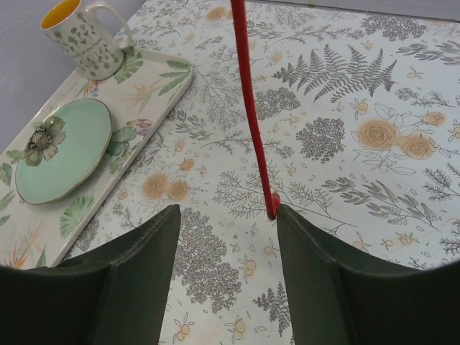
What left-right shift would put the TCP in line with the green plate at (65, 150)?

That's 282 mm to the left.

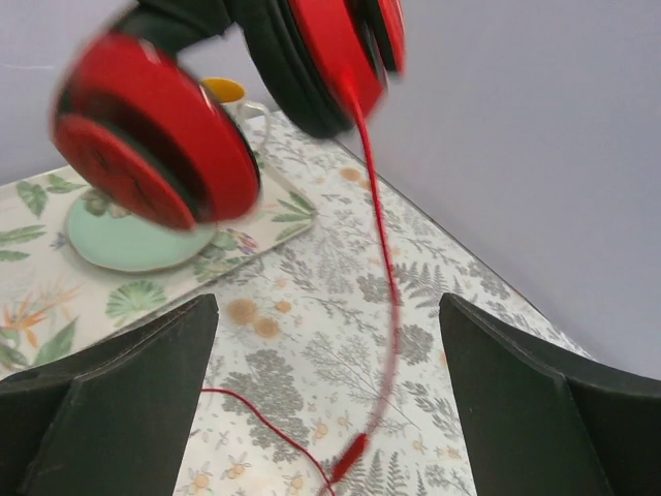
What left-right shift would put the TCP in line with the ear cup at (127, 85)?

That's 66 mm to the left.

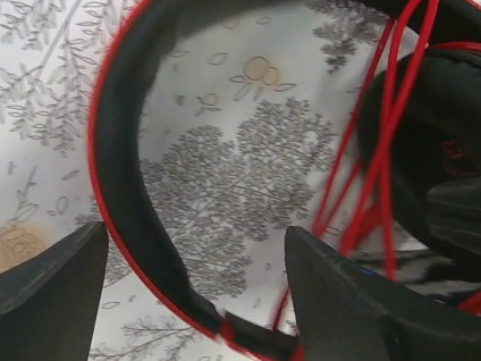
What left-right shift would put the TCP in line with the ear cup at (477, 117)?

That's 95 mm to the right.

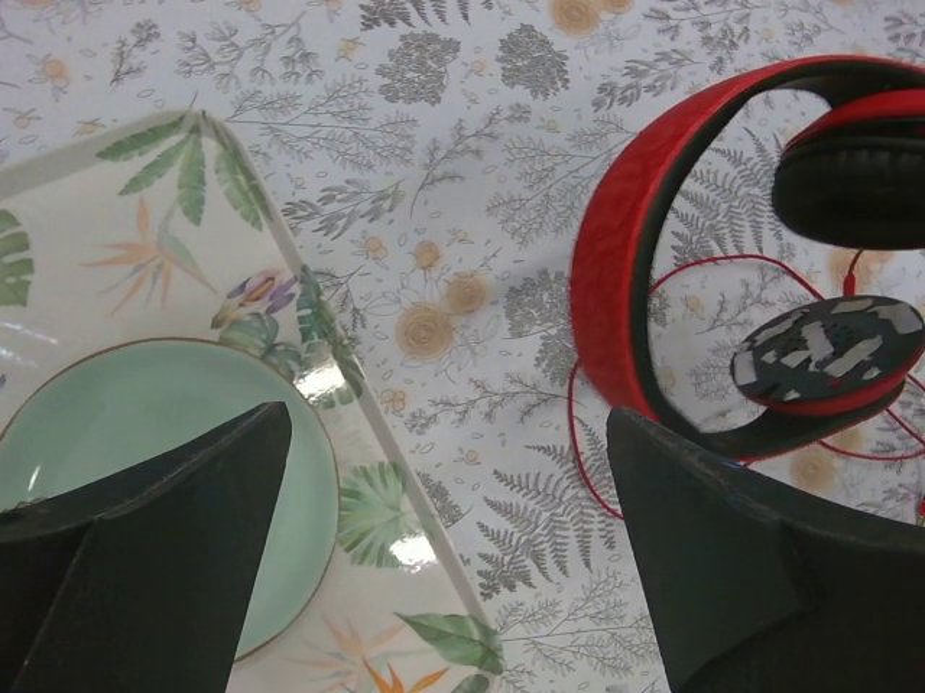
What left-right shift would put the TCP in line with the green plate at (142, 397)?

That's 186 mm to the left.

